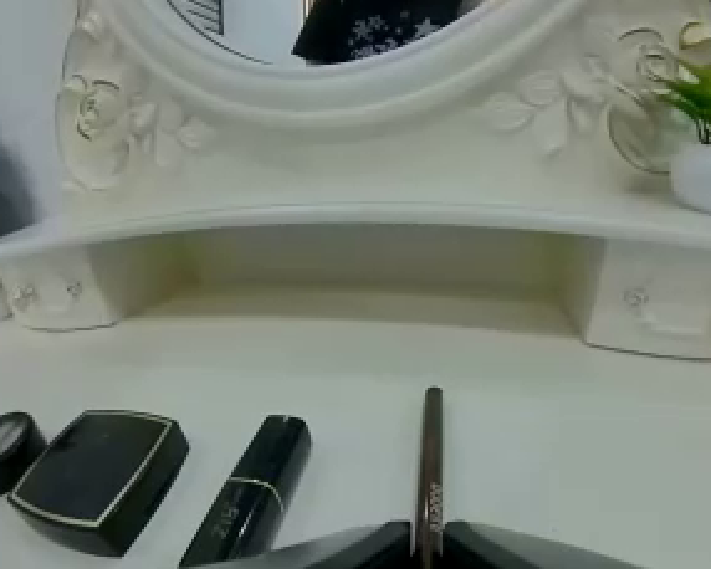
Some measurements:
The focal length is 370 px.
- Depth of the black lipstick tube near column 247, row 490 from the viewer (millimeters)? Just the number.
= 121
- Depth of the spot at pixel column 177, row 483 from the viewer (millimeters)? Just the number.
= 151
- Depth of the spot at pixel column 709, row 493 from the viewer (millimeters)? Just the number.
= 97
